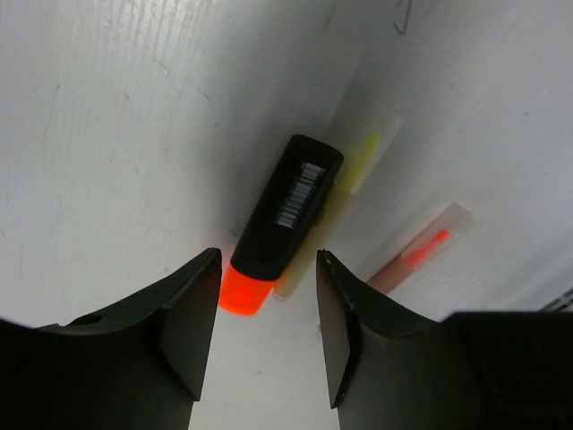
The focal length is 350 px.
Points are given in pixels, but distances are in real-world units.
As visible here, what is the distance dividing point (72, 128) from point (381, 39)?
12.5 centimetres

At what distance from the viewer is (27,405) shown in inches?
1.68

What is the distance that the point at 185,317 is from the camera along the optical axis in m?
0.098

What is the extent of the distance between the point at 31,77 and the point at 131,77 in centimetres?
3.7

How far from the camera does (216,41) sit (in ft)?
0.402

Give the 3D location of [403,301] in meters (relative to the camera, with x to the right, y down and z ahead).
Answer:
(0.076, 0.051, 0.216)

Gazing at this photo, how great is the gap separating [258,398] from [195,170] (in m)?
0.222

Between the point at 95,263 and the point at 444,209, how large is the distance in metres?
0.184

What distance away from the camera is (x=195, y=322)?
0.109 m

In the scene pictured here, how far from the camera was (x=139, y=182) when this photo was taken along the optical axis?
158mm

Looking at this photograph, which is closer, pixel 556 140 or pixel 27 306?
pixel 556 140

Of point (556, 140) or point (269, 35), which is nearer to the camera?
point (269, 35)

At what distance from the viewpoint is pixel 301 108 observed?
0.138 meters

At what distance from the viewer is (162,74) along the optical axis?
12.9cm

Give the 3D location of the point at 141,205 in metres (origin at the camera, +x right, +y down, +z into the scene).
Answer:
(-0.066, -0.006, 0.166)

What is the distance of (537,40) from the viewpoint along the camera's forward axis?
0.124 m

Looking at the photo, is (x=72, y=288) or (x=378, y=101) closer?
(x=378, y=101)

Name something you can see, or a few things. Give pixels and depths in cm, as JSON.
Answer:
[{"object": "yellow stick", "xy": [357, 161], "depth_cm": 15.1}, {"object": "pink stick", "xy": [416, 255], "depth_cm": 18.2}, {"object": "highlighter", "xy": [286, 211], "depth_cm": 15.3}]
